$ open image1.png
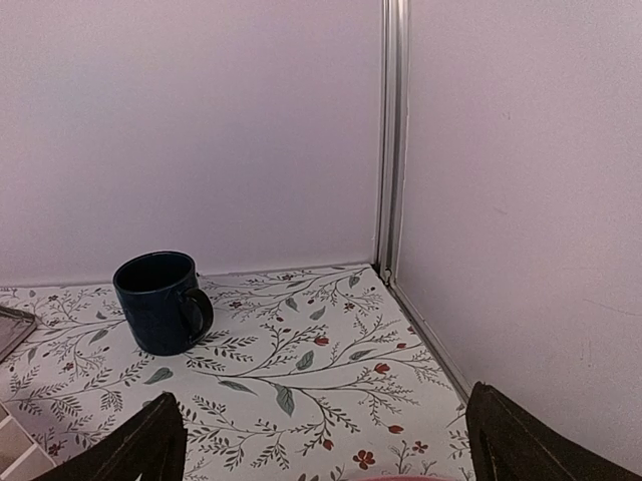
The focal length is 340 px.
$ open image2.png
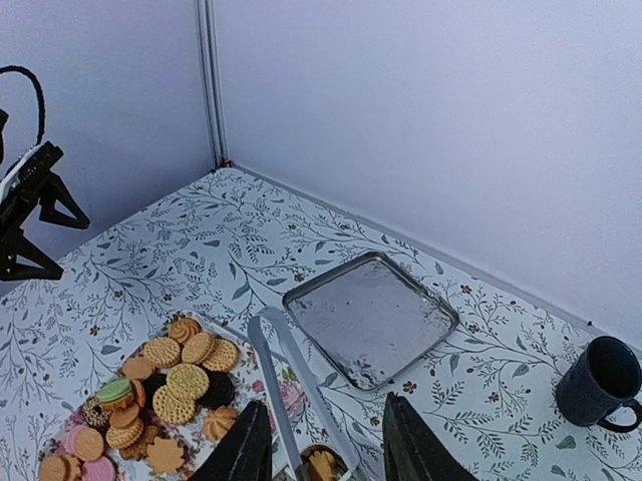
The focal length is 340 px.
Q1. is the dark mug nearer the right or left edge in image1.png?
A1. left

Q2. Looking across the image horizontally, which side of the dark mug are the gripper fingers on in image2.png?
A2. left

